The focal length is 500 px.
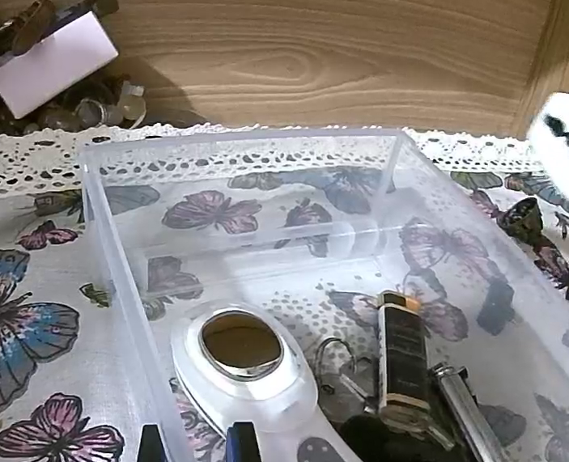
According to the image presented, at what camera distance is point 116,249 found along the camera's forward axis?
145 millimetres

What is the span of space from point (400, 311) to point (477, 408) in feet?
0.20

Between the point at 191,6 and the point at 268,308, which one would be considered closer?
the point at 268,308

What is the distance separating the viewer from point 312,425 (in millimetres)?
163

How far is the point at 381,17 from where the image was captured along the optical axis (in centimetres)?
39.7

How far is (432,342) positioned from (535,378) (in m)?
0.07

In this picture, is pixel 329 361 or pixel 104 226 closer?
pixel 104 226

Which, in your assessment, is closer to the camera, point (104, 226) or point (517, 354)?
point (104, 226)

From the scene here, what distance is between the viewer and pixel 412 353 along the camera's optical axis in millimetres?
212

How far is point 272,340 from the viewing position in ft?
0.58

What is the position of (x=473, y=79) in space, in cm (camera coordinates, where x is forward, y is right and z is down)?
(46.8, 19.4, -15.8)

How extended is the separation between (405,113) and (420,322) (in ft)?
0.94

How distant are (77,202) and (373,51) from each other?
0.28m

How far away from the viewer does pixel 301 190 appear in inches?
9.68

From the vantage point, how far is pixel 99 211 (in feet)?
0.53

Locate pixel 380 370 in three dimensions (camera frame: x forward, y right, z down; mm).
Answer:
(203, 42, 58)

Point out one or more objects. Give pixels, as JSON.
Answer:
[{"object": "clear bin", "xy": [395, 148]}]

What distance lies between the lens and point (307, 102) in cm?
42.2
